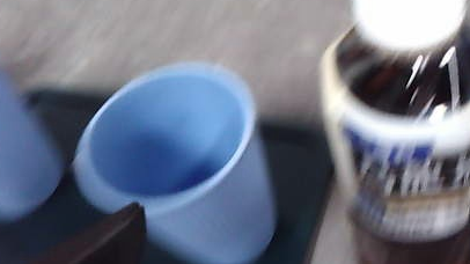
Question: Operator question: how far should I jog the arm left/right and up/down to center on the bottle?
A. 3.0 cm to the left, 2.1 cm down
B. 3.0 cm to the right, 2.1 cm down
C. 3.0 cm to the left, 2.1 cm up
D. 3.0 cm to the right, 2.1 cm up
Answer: D

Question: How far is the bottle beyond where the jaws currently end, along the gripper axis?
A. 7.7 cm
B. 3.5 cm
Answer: B

